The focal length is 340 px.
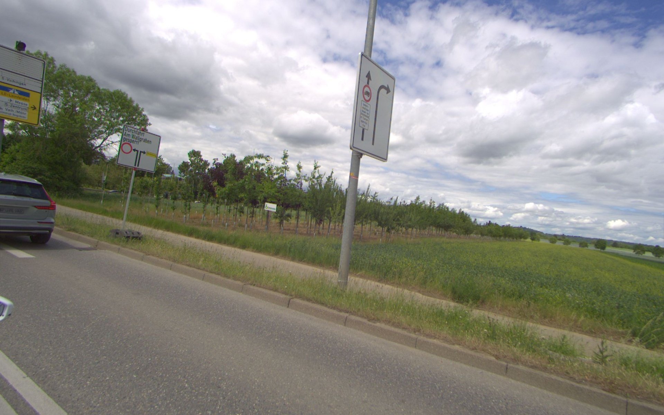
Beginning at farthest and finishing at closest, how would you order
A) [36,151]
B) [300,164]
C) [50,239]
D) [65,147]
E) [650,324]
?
[65,147]
[36,151]
[300,164]
[650,324]
[50,239]

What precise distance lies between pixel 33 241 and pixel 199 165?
2350 inches

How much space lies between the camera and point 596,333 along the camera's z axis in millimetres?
9186

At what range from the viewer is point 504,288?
36.7 ft

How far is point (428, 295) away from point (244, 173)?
1894 centimetres

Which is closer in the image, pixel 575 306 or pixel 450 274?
pixel 575 306

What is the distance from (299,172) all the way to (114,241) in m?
20.5

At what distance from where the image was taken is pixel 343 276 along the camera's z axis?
1274cm

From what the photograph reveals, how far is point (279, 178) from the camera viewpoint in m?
25.3

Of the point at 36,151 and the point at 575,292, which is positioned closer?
the point at 575,292

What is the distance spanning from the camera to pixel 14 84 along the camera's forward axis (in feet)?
58.1

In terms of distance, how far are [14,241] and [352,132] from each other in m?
8.08

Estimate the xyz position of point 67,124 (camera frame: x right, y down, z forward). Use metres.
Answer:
(-23.17, -7.76, 29.79)

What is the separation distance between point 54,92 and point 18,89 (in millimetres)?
16402

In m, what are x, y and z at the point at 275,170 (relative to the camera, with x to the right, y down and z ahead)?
(-4.48, -3.43, 26.44)

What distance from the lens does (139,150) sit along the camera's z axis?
8.93 meters

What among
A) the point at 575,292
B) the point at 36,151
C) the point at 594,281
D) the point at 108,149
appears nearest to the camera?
the point at 575,292

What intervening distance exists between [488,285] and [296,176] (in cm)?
1919

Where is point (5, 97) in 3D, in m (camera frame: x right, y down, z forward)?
(-16.83, -5.87, 17.48)

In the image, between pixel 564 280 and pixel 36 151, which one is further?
pixel 36 151

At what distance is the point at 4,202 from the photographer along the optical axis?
20.4ft

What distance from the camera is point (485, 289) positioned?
10949 millimetres

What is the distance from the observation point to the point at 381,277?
1283cm
